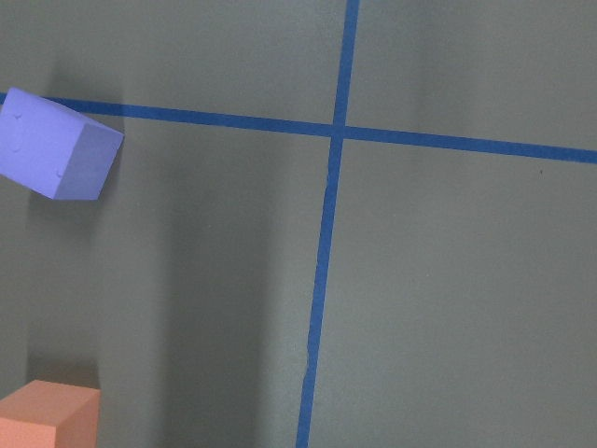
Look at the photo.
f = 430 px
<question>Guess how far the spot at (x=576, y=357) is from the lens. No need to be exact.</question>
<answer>Roughly 35 centimetres.</answer>
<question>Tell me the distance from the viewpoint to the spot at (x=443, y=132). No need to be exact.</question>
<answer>Roughly 35 centimetres.</answer>
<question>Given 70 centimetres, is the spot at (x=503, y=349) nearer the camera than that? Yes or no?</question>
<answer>Yes.</answer>
